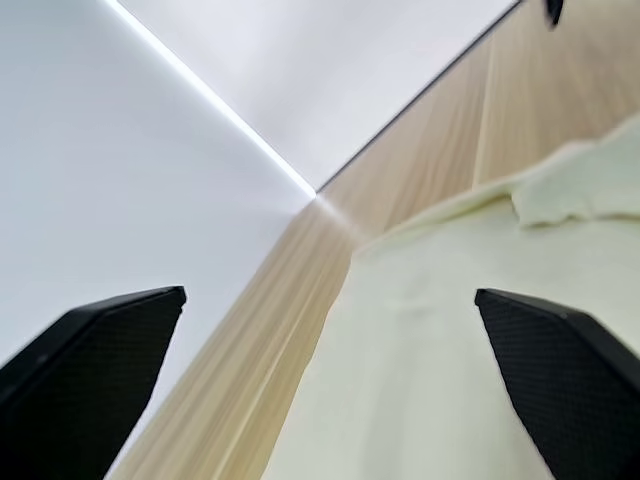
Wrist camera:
Input: Is the spot at pixel [235, 462] further back in the scene than the spot at pixel [482, 272]? (Y/N)
Output: Y
Input: Which has the larger distance to the camera, the shirt at pixel [450, 341] or the spot at pixel [557, 380]?
Output: the shirt at pixel [450, 341]
Input: By how much does the camera's distance to the spot at pixel [355, 82] exceed its distance to the spot at pixel [330, 430]?
Output: 527 mm
Input: Between the spot at pixel [230, 185] and the spot at pixel [23, 220], what's closest to the camera?
Output: the spot at pixel [23, 220]
Input: how far is the shirt at pixel [450, 341] from the spot at pixel [482, 272] in real life
Output: 56 mm
